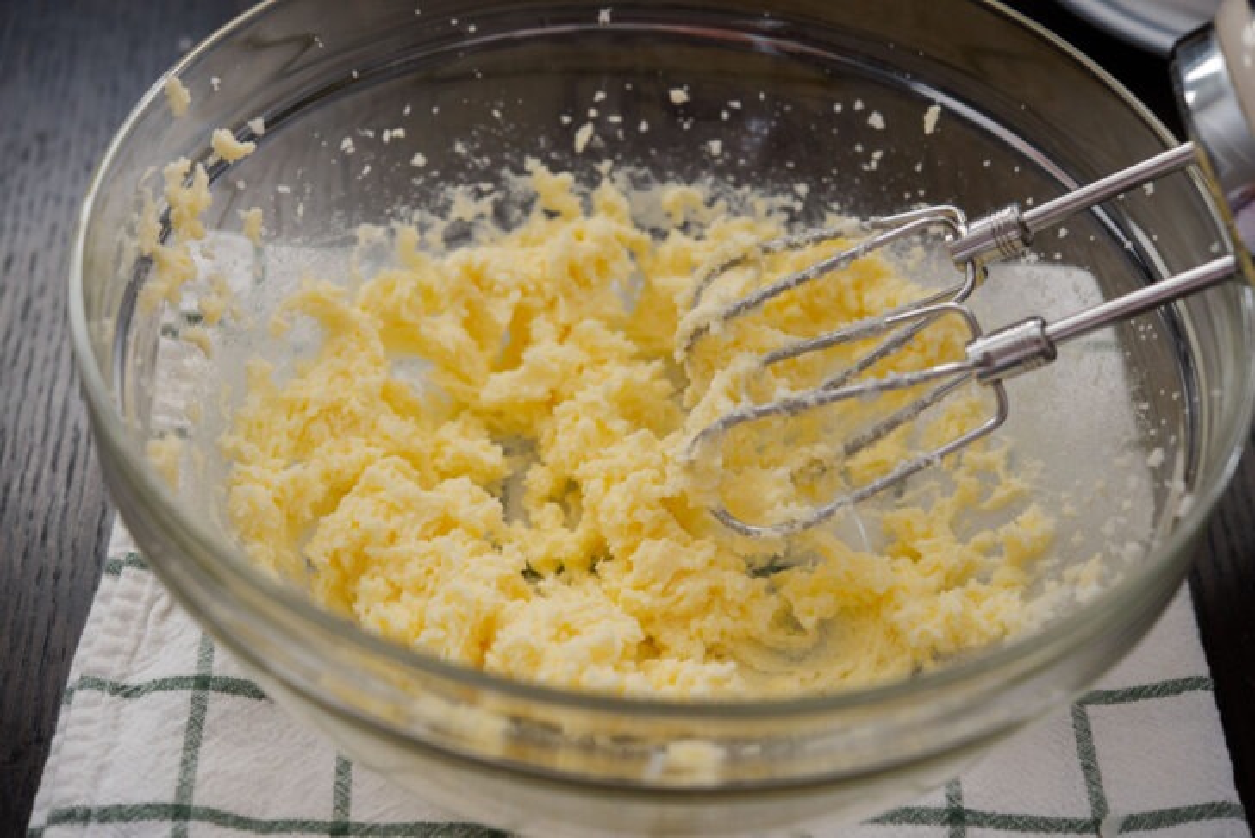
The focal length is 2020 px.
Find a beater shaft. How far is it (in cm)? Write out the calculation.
Pixel: (1048, 214)
Edge pixels: (950, 256), (1195, 150)
Size in pixels = √((1195 - 950)² + (256 - 150)²) = 267 px
Real size ≈ 5.8 cm
Distance = focal length × real size / size in pixels = 2020 × 5.8 / 267 = 43.9 cm
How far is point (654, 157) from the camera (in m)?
0.520
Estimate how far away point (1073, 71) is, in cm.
47.0
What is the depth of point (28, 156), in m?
0.565
